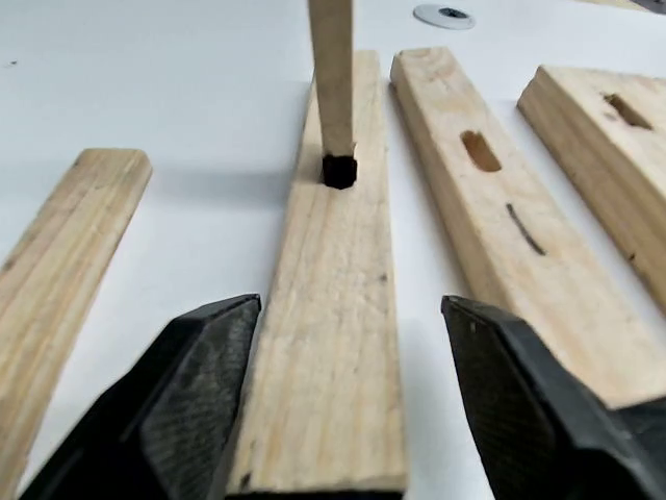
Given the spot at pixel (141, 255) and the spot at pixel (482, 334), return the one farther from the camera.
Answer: the spot at pixel (141, 255)
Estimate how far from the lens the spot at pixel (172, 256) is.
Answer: about 0.120m
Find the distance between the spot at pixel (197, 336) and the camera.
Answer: about 0.064m
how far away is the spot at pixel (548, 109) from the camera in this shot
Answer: about 0.186m
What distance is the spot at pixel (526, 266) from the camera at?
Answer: about 0.106m
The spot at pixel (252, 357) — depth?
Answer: about 0.093m
